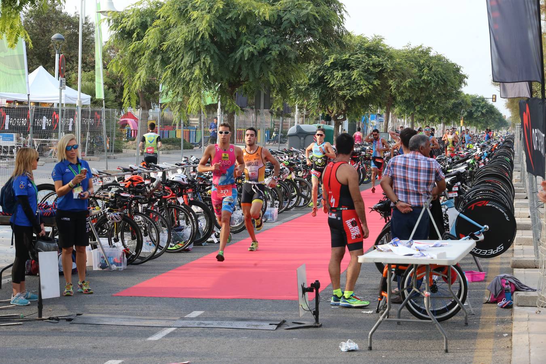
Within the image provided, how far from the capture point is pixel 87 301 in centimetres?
1377

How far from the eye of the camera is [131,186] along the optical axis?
18.4 meters

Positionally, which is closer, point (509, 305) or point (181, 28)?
point (509, 305)

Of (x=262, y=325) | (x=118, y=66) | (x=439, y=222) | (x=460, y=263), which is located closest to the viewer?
(x=262, y=325)

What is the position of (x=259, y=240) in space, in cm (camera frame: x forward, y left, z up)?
(2157, 24, -103)

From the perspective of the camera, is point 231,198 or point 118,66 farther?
point 118,66

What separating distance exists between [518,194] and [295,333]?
19.7 meters

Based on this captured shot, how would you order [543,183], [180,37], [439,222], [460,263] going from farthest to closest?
[180,37], [460,263], [439,222], [543,183]

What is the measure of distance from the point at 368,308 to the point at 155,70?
2008 cm

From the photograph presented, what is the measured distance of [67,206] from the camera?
45.9 feet

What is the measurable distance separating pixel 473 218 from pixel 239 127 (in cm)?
3666

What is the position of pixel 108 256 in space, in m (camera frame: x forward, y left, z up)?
(16.96, 2.25, -1.02)

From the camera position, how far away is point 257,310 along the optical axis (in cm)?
1306

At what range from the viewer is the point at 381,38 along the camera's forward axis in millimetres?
59545

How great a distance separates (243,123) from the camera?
52.7 metres

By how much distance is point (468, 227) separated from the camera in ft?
50.1

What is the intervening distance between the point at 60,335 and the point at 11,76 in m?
17.3

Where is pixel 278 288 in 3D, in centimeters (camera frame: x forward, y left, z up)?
(1493, -7, -128)

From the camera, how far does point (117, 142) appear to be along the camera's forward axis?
36.3m

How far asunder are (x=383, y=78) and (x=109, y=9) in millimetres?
15905

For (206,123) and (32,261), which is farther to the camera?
(206,123)

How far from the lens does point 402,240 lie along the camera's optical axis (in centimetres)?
1223

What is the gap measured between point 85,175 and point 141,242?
335 cm
